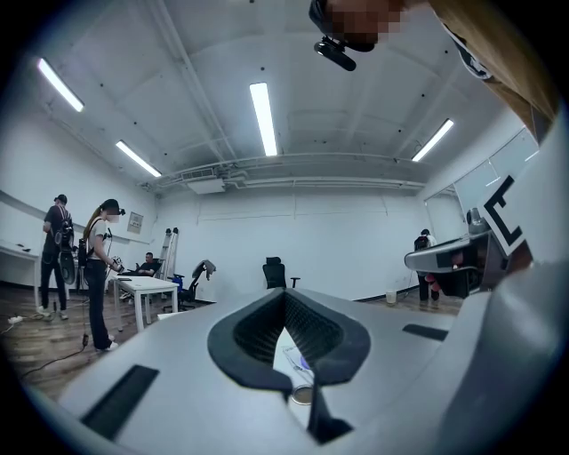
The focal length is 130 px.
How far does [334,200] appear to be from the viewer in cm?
324.3

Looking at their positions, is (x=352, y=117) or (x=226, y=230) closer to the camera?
(x=352, y=117)

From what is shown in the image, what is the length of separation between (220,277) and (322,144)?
400.5cm

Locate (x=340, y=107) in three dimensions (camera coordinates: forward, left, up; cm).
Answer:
(196.1, -110.1, 227.7)

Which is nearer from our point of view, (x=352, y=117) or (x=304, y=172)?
(x=352, y=117)

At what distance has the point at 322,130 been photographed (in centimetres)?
254.1

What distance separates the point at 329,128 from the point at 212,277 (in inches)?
168.55

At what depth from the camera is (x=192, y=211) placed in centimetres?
328.4

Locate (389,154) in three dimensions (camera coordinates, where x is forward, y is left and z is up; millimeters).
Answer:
(3016, -3117, 2071)

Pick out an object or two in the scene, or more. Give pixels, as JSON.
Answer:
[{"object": "pack", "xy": [298, 360]}]

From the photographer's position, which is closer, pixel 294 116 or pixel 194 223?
pixel 294 116

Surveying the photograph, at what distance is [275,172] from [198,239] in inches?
102.37

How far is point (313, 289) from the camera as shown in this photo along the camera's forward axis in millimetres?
2702

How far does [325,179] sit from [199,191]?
120.97 inches

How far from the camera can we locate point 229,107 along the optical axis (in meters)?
1.813

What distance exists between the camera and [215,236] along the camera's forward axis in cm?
307.8

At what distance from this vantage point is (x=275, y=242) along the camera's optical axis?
9.863 feet

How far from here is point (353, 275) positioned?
8.997ft
